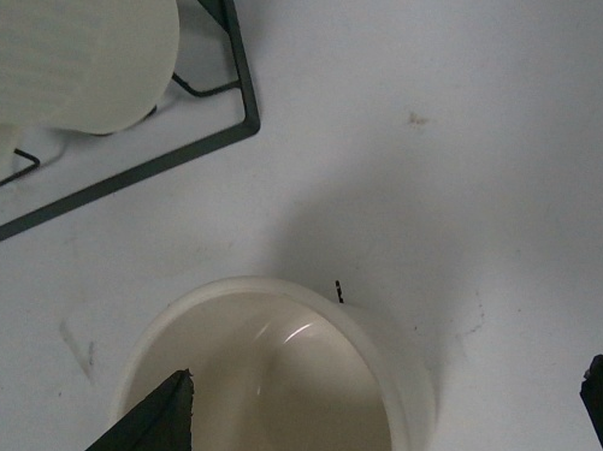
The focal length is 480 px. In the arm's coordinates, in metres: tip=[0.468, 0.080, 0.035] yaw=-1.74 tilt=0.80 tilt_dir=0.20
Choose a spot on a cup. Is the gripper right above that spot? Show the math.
Cup: at (313, 409)
Where the gripper would land: (438, 371)
Error right in the image ≈ -0.057 m
Error up in the image ≈ -0.018 m
Image right, in the arm's axes = (cos(yaw), sin(yaw)) = (cos(-1.74), sin(-1.74)) = (-0.168, -0.986)
Image up, in the arm's axes = (-sin(yaw), cos(yaw)) = (0.986, -0.168)
Move = error right × image right + error up × image up = -0.057 × (-0.168, -0.986) + (-0.018) × (0.986, -0.168) = (-0.008, 0.059) m
New position = tip + move = (0.468, 0.080) + (-0.008, 0.059) = (0.460, 0.139) m
Length of the move = √((-0.008)² + 0.059²) = 0.060 m
Lined up (within 0.02 m)? 0.060 ≥ 0.02, so no
